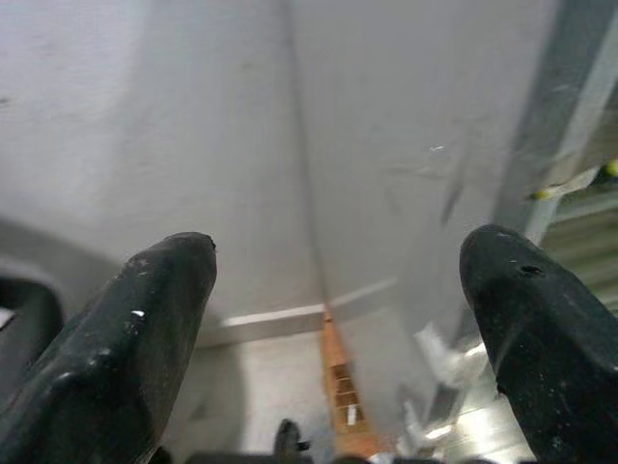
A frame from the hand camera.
[request] Q: distance between the point at (542, 151) and the point at (182, 268)?
Options: 12.7 centimetres | 7.5 centimetres | 21.6 centimetres | 4.4 centimetres
[reply] 12.7 centimetres
[request] the point at (236, 444) vs the point at (484, 289), which is further away
Options: the point at (236, 444) | the point at (484, 289)
[reply] the point at (236, 444)
[request] Answer this for the image: the point at (267, 110) closer to the camera than the point at (542, 151)?
Options: No | Yes
[reply] No
[request] Next, the distance between the point at (98, 30) and the point at (484, 289).
Options: 56.0 centimetres | 94.8 centimetres
[reply] 56.0 centimetres
[request] Depth of the point at (598, 137) from the viewer?
Options: 13.4 centimetres | 6.8 centimetres | 3.4 centimetres
[reply] 13.4 centimetres
[request] Please tell me whether the point at (98, 30) or the point at (182, 268) is farther from the camera.
Options: the point at (98, 30) | the point at (182, 268)
[reply] the point at (98, 30)
[request] What is the direct line distance between the point at (267, 110) and the point at (598, 137)?
Options: 77.4 centimetres | 48.9 centimetres
[reply] 48.9 centimetres
